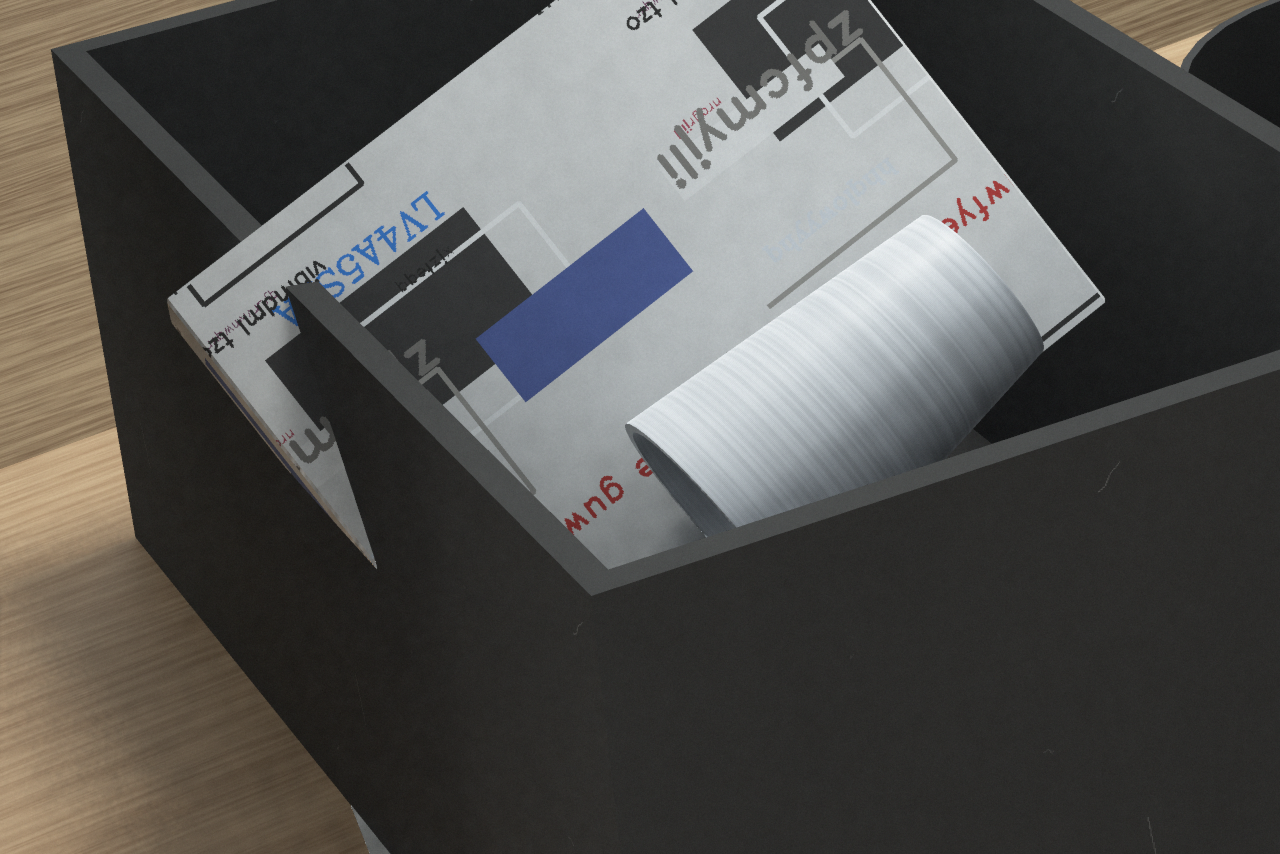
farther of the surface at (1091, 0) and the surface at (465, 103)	surface at (1091, 0)
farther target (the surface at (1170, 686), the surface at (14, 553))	surface at (14, 553)
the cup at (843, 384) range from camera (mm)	1037
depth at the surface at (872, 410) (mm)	1037
